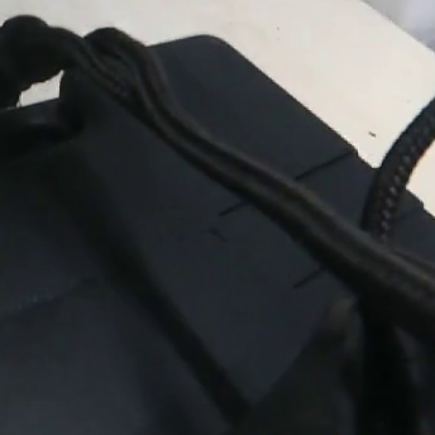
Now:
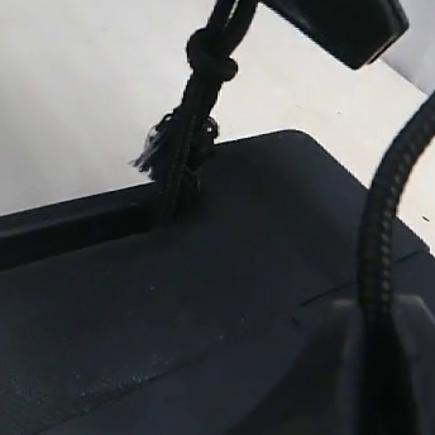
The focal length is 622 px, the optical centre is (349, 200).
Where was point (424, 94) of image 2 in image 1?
[368, 6]
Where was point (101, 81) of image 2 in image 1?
out of view
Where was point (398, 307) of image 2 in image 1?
on the gripper
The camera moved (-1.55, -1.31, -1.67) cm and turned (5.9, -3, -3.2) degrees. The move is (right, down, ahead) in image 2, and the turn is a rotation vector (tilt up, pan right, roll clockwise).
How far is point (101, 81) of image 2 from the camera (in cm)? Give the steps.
Match in image 1: out of view, so can't triangulate
Estimated depth ≈ 42.2 cm
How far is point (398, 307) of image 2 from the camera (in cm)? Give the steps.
Match in image 1: it moves with the camera, so can't triangulate
Estimated depth ≈ 11.1 cm
